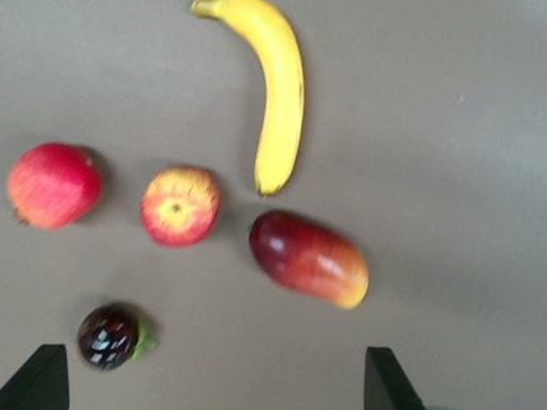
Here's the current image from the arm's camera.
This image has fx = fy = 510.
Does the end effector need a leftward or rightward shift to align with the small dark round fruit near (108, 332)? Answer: left
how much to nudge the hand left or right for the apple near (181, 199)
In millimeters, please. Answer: left: 47 mm
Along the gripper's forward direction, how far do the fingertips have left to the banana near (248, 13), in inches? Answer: roughly 11 in
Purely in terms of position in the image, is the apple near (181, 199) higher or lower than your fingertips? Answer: higher
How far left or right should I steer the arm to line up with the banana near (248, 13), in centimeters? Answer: right: 1 cm
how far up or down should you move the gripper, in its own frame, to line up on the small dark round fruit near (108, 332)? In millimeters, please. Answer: down: 107 mm
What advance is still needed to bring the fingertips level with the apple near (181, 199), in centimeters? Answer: roughly 28 cm
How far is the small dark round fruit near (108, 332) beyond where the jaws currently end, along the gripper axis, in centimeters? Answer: roughly 30 cm
